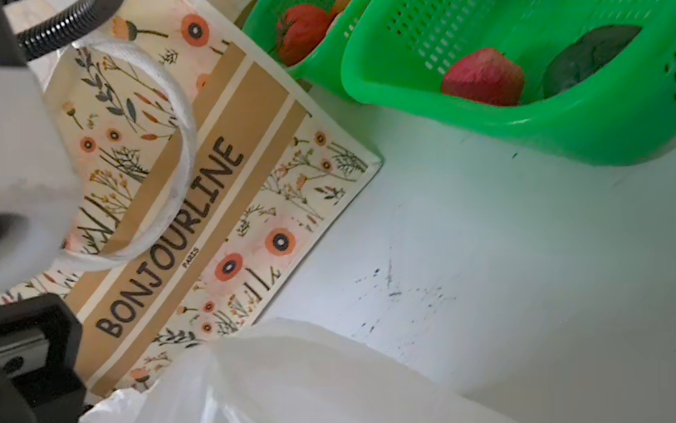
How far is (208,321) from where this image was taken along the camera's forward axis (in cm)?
55.0

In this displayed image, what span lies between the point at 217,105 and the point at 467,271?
249mm

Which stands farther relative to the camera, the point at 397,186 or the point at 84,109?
the point at 397,186

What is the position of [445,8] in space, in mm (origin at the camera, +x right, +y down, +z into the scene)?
(83, -159, 524)

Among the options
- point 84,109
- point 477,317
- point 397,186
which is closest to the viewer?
point 477,317

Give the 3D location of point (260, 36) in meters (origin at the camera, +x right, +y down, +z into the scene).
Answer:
(-0.108, -0.210, 0.740)

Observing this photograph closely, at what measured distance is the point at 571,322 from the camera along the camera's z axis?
352mm

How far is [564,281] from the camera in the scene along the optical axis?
1.211 ft

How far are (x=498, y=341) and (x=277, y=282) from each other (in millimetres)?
247

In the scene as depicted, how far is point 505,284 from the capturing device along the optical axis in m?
0.395

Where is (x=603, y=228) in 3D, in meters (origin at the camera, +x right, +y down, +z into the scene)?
(0.149, 0.012, 0.373)

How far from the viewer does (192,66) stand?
48.9 cm

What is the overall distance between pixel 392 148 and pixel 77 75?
11.44 inches

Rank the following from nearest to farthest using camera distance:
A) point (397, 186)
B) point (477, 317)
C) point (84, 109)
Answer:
1. point (477, 317)
2. point (84, 109)
3. point (397, 186)

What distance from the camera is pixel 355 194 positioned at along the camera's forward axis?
555 millimetres

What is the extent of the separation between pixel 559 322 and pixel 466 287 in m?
0.070

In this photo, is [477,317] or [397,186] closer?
[477,317]

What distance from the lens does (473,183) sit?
0.461 m

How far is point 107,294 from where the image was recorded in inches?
18.95

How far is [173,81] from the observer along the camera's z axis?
44.8cm

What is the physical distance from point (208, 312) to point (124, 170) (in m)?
0.160

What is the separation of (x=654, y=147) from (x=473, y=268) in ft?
0.393
